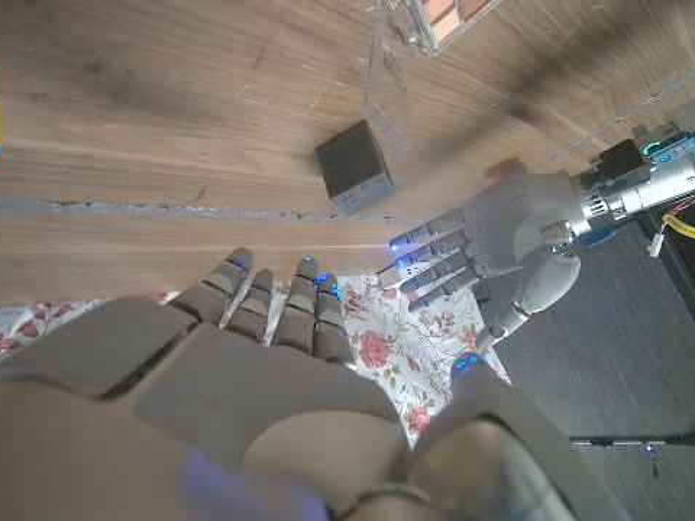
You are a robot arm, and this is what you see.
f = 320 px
please estimate depth for point (77, 216)
a. 60cm b. 29cm
-> b
From point (77, 216), how far is point (682, 411)?
a. 537cm b. 829cm c. 348cm d. 225cm
-> d
How far from the camera would you say point (604, 269) is?
a. 115cm b. 172cm
-> b
Okay, how far behind point (396, 374) does point (597, 391) sit?
a. 57cm b. 102cm
-> b
What's the z-distance of point (608, 397) from the camera?
a. 380cm b. 174cm
-> b
Is the distance from the camera to point (643, 60) smaller than the distance from the camera to point (682, 411)?
a. Yes b. No
-> a
dist point (643, 60) to point (604, 269)?
a. 168cm b. 79cm c. 18cm d. 37cm
-> a
